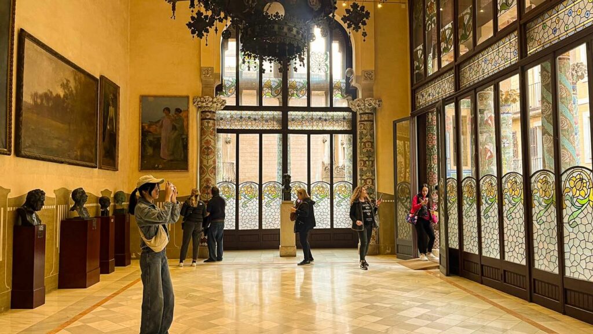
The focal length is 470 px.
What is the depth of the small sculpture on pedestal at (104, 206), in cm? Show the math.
Opposite edges: (104, 196), (105, 216)
Actual size ~ 37.4 cm
Apparent size = sqrt((105 - 104)**2 + (216 - 196)**2) = 20 px
Distance from the camera = focal length * actual size / apparent size = 470 * 37.4 / 20 = 878.9 cm
